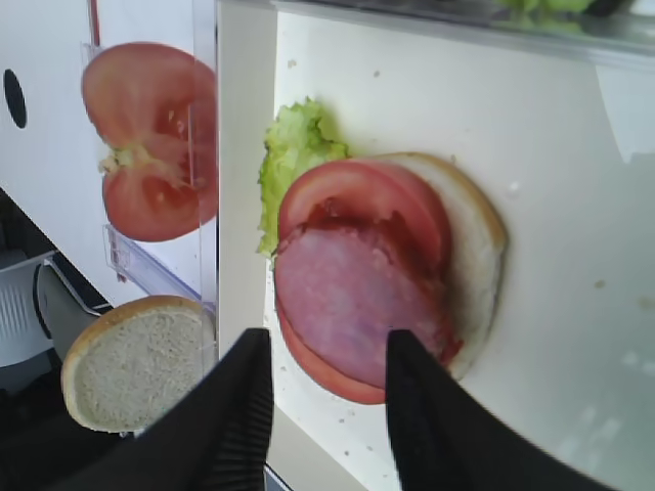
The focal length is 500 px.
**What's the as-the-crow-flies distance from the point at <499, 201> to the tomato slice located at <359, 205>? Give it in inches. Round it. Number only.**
2

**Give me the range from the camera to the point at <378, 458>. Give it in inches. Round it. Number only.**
3

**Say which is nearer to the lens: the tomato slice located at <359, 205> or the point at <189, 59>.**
tomato slice located at <359, 205>

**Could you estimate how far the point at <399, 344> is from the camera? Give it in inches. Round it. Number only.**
4

